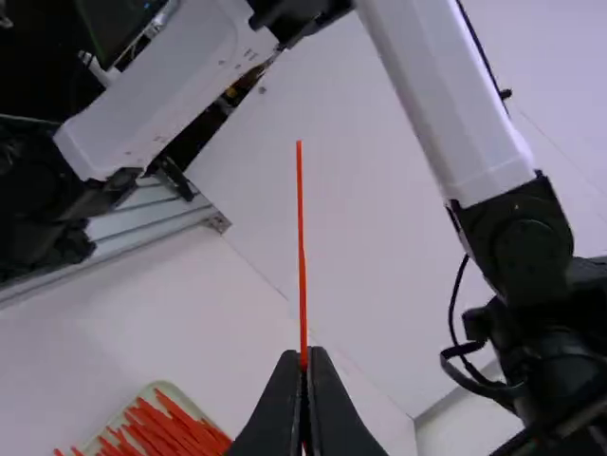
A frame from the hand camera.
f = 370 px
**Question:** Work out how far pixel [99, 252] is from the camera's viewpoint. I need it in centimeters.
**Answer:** 47.4 centimeters.

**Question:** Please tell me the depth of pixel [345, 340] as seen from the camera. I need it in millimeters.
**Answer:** 835 millimeters.

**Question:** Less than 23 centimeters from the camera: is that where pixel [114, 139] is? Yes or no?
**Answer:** No.

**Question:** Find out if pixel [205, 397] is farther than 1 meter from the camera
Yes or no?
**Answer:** No.

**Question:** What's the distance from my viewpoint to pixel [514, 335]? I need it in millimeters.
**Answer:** 243 millimeters.

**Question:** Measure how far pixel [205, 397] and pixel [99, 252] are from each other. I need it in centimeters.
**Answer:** 23.0 centimeters.

